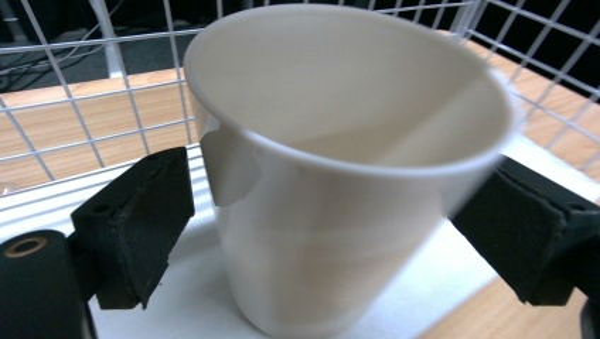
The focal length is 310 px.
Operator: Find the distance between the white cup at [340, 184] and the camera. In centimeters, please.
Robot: 5.0 centimeters.
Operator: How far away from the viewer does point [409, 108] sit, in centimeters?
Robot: 9.9 centimeters.
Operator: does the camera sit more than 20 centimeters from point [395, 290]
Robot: Nope.
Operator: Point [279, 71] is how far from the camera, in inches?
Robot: 4.0 inches.
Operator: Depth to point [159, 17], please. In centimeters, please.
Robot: 168.4 centimeters.
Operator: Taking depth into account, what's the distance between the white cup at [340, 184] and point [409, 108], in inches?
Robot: 2.4 inches.
